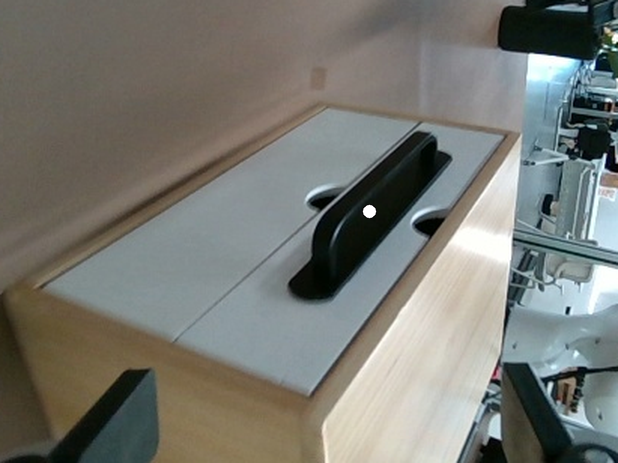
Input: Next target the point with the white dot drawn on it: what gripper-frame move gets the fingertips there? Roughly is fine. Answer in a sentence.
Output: 0 inches right, 0 inches up and 8 inches forward to get there.
